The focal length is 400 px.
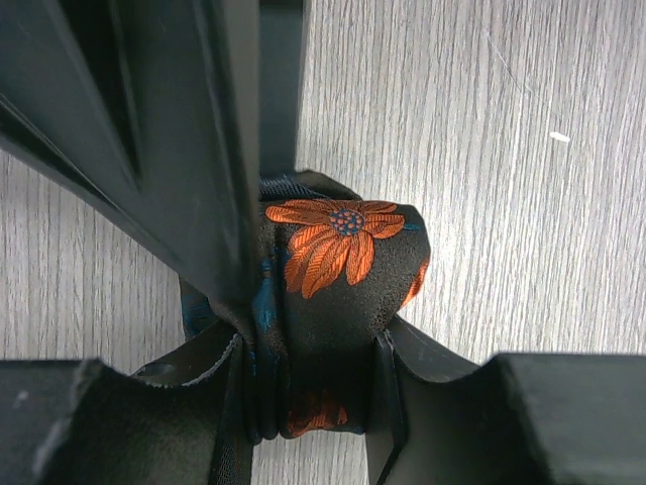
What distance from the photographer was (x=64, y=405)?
1.32 inches

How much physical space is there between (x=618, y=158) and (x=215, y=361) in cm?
17.8

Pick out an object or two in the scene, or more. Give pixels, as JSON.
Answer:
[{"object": "tie coil", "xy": [338, 293]}]

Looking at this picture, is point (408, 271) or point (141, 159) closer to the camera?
point (141, 159)

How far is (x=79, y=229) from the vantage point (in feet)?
0.49

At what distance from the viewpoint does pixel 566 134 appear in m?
0.16

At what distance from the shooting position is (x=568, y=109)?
0.16 m

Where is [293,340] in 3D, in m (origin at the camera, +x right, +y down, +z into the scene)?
(-0.008, 0.023, 0.098)

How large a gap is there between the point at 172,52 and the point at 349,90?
4.03 inches

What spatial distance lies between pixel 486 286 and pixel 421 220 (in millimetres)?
78

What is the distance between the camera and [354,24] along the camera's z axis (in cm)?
15.1

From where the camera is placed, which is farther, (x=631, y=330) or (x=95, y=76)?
(x=631, y=330)

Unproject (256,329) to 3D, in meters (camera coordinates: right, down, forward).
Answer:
(-0.016, 0.021, 0.097)

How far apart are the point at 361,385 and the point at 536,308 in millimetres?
100

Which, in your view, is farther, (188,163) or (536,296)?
(536,296)

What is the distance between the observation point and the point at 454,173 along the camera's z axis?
15.9cm

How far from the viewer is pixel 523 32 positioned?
0.16 metres

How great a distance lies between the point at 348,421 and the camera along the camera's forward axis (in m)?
0.11
